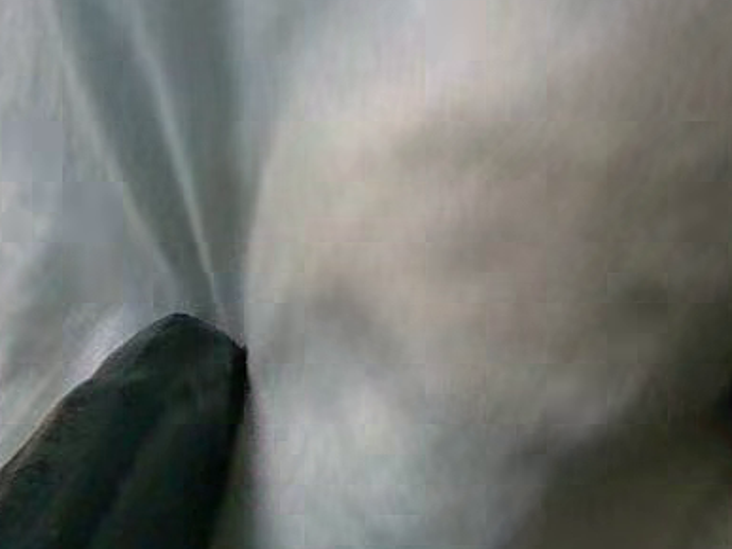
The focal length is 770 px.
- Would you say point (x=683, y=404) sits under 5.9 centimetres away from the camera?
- no
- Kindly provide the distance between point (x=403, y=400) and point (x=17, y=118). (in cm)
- 5.7 centimetres
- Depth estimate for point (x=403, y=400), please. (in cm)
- 7.9 centimetres
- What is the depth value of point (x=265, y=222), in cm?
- 8.5 centimetres
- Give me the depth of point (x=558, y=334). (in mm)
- 69 millimetres
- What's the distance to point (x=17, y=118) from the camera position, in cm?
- 9.6 centimetres
